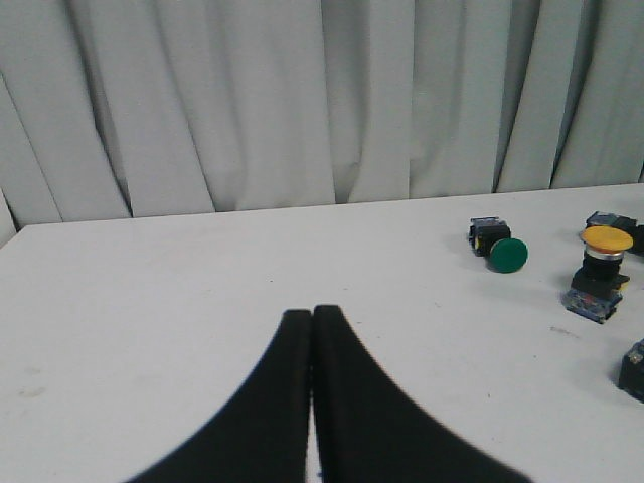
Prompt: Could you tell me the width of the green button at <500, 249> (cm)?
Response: 3.8 cm

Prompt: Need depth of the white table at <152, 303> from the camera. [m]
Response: 0.528 m

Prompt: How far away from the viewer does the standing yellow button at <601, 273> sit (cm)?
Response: 44.6 cm

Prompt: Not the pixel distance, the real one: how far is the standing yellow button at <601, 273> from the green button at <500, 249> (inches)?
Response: 3.9 in

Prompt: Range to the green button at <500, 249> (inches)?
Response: 20.5 in

